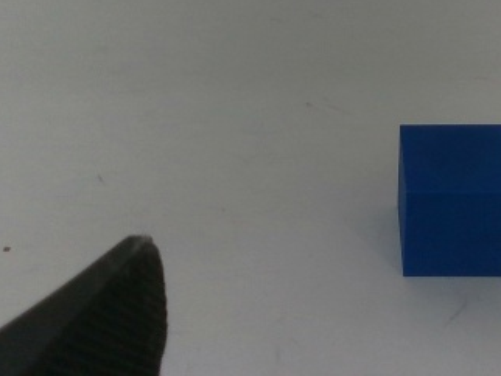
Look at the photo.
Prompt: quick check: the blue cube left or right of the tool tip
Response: right

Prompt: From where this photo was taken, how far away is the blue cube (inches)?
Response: 11.6 in

